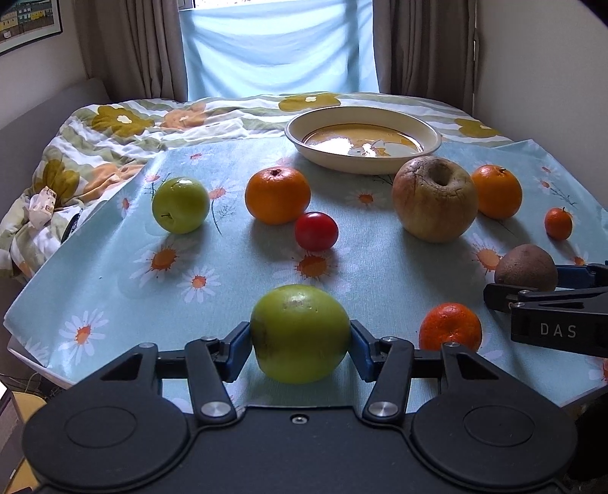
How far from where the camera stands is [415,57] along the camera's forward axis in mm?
1096

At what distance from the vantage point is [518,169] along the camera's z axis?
31.1cm

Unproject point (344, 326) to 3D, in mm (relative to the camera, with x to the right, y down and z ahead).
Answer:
(21, 29, 129)

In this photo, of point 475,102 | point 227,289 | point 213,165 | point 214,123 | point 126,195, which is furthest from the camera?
point 475,102

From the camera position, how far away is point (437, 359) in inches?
3.58

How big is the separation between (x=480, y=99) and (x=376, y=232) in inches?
58.07

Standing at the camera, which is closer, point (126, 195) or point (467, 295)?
point (467, 295)

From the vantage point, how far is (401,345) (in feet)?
0.316

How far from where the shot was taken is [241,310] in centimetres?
19.1

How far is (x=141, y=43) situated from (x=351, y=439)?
1.787 m

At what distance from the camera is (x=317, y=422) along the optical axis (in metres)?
0.058

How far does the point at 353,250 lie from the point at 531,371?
6.56 inches

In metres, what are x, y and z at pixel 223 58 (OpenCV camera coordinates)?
(-0.440, -1.186, 1.280)

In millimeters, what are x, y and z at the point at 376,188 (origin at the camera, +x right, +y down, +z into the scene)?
(80, -78, 281)

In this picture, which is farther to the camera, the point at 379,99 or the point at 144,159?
the point at 379,99

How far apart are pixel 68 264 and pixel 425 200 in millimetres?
304

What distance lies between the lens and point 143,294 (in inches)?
8.12

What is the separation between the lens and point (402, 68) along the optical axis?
1183 millimetres

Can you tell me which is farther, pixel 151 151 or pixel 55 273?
pixel 151 151

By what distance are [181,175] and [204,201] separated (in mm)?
136

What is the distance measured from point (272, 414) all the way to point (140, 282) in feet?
0.661

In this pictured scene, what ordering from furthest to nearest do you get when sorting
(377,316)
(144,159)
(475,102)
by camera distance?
(475,102) > (144,159) > (377,316)

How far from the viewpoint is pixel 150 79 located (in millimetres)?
1193
